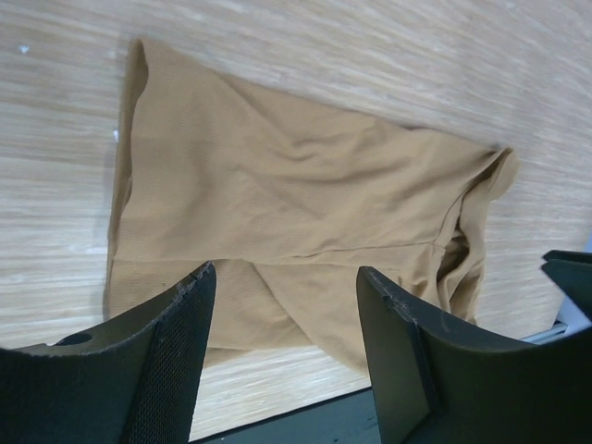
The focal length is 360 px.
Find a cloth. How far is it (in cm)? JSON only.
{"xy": [284, 189], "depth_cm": 28.9}
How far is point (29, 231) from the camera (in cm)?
20.9
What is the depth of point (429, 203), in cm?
38.7
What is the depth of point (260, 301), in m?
0.31
